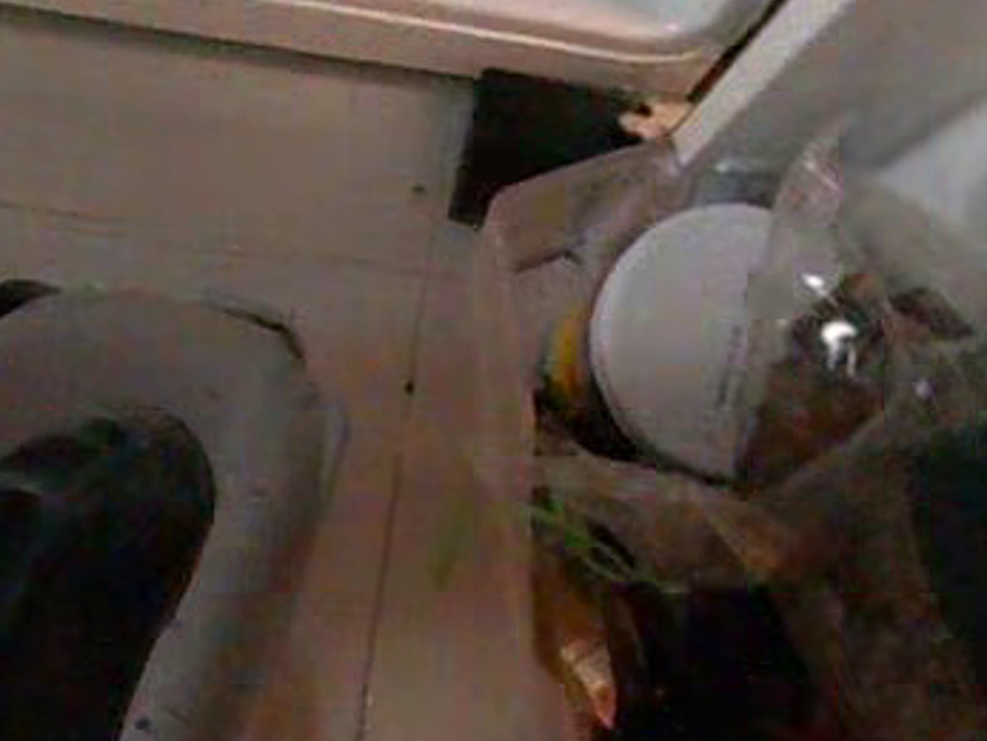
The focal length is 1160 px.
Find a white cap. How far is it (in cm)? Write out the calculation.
Location: (666, 334)
Endpoints: (654, 451), (690, 208)
Size in pixels = √((690 − 654)² + (451 − 208)²) = 246 px
Real size ≈ 6.2 cm
Depth = focal length × real size ÷ size in pixels = 1160 × 6.2 ÷ 246 = 29.2 cm
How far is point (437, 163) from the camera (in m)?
0.477
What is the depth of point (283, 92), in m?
0.473
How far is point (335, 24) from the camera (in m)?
0.461
